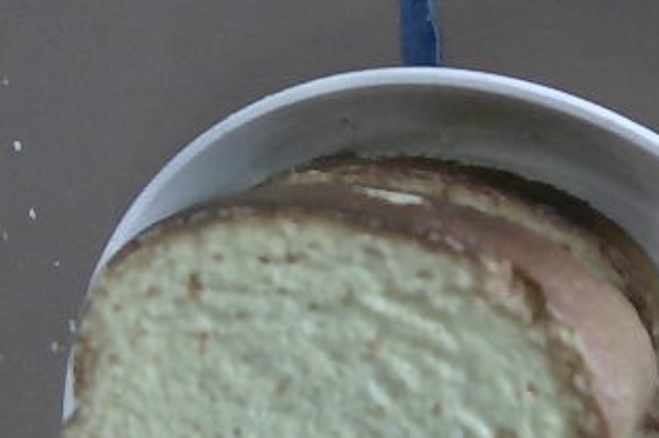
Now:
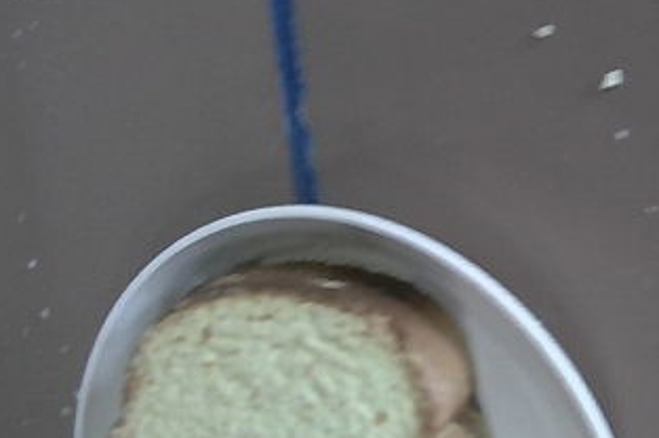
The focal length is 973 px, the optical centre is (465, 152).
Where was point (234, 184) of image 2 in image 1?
[312, 45]
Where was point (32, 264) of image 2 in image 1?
[17, 146]
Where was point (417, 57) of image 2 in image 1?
out of view
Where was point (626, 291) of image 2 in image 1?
out of view
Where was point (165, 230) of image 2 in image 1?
[205, 108]
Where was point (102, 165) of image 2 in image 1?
[120, 12]
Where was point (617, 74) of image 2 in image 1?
out of view
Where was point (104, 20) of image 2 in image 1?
out of view
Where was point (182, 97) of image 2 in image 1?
out of view
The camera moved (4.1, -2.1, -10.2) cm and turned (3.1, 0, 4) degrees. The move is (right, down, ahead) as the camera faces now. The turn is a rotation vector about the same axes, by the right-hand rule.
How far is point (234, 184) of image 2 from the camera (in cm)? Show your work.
Match in image 1: (312, 45)
Lens distortion: small
Without the rotation = (312, 45) rotated by (-3.1, 0, -4) degrees = (307, 109)
Shift in y = 109 - 184 = -75 px
Pixels from centre = 109 - 152 = -43 px
Depth = (focal length * move down - pixels from centre * move ahead) / shift = (973 * (-2.1) - (-43) * (-10.2)) / (-75) = (-2043.3 - 438.6) / (-75) = -2481.9 / (-75) = 33.1 cm
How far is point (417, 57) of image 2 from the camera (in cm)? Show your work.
Match in image 1: out of view, so can't triangulate
Depth ≈ 29.5 cm
